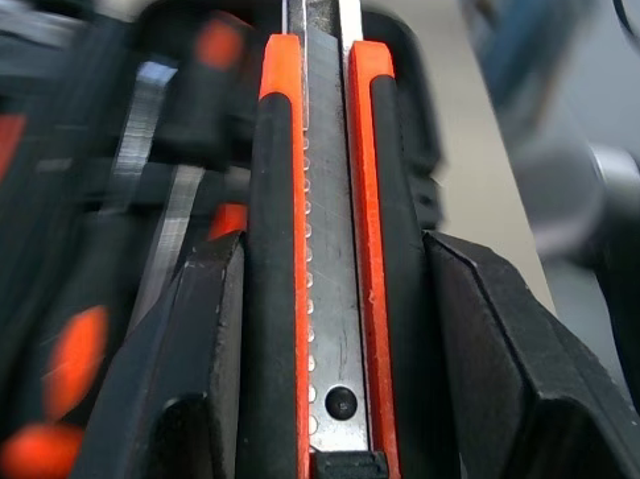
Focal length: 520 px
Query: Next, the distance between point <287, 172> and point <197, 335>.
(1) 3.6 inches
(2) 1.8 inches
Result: 2
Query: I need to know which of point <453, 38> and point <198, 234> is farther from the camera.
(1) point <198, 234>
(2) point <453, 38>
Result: 2
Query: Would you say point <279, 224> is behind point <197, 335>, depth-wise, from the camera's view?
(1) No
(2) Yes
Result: 2
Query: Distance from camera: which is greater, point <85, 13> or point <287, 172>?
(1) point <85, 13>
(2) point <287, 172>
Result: 1
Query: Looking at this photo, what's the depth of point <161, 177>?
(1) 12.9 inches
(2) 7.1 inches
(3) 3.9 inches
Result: 2
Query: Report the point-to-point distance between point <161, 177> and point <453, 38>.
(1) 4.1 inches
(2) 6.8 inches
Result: 2
